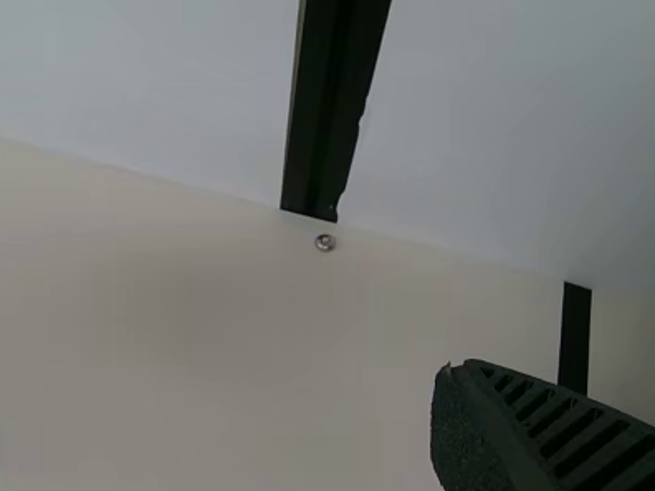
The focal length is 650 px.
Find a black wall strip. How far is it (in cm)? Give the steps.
Position in the image: (343, 75)
Edge pixels: (294, 65), (371, 84)
Span in the image = sqrt((371 - 294)^2 + (84 - 65)^2) = 79 px
Actual span: about 4.2 cm
Distance from the camera = focal length * actual span / span in the image = 650 * 4.2 / 79 = 34.6 cm
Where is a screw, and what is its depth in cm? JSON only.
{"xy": [326, 242], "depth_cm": 43.3}
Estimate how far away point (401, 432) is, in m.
0.374
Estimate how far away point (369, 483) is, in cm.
36.0
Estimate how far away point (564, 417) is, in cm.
9.1
